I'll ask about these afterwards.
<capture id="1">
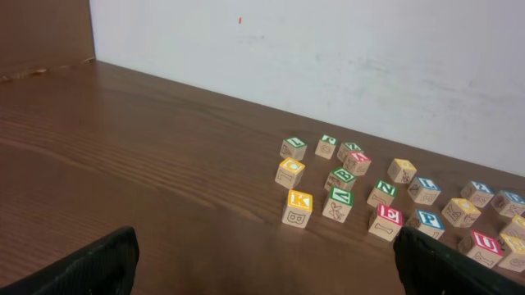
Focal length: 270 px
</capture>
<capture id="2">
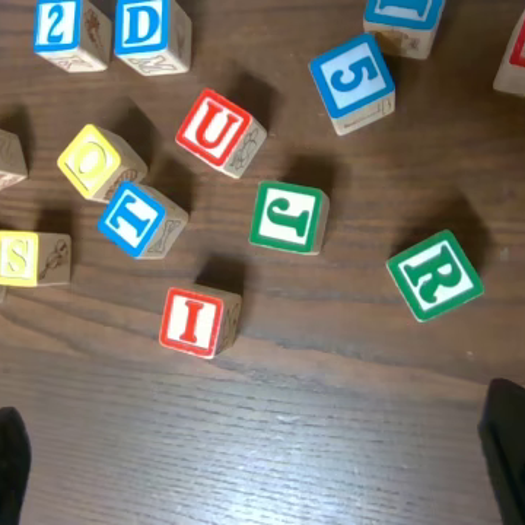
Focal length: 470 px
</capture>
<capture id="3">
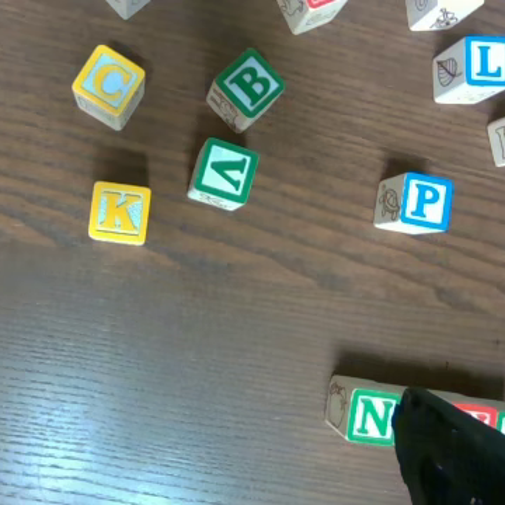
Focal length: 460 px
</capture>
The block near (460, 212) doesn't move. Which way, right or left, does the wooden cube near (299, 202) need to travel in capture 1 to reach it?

right

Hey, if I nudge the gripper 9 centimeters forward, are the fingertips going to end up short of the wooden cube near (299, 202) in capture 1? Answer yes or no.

yes

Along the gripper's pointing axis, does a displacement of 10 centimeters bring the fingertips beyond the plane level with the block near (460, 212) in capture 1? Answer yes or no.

no

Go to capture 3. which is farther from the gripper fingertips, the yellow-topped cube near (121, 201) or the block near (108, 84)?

the block

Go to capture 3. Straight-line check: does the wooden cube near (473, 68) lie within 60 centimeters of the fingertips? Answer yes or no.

yes

